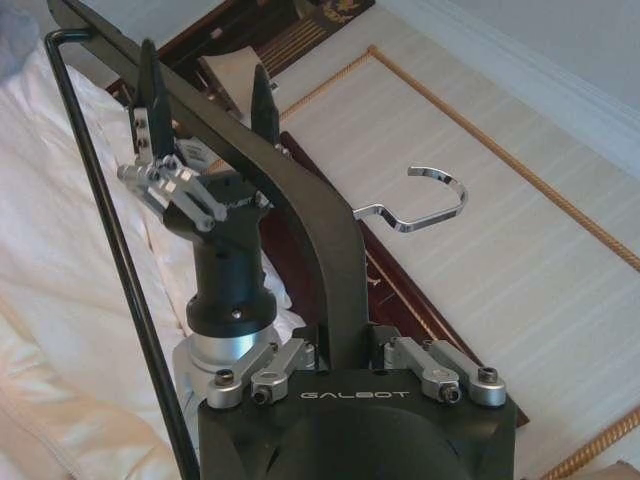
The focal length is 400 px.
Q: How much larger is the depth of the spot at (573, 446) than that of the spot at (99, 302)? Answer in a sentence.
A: The spot at (573, 446) sits deeper in the scene than the spot at (99, 302), by 0.79 m.
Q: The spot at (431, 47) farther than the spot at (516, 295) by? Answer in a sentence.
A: Compared with the spot at (516, 295), the spot at (431, 47) is farther from the lens by 0.69 m.
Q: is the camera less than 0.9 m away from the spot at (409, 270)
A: No.
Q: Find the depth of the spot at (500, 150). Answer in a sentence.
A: The depth at the spot at (500, 150) is 2.00 m.
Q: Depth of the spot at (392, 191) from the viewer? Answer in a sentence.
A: Along the camera's viewing axis, the spot at (392, 191) is 2.08 m out.
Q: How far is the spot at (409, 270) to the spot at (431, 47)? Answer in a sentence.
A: distance from the spot at (409, 270) to the spot at (431, 47) is roughly 1.45 m
